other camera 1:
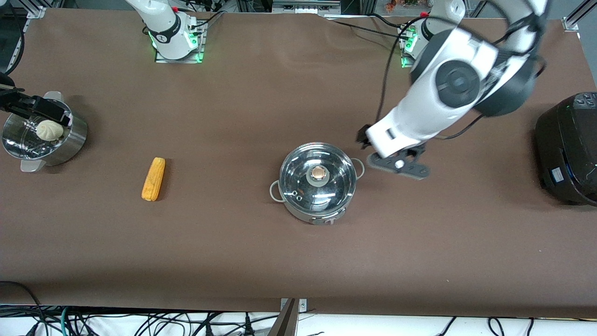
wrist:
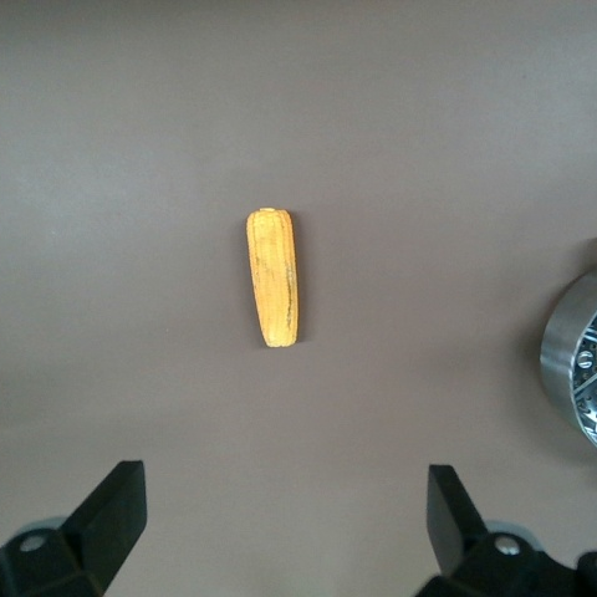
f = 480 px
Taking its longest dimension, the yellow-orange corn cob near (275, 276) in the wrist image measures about 15.5 cm.
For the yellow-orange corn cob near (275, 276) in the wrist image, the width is 5.1 cm.
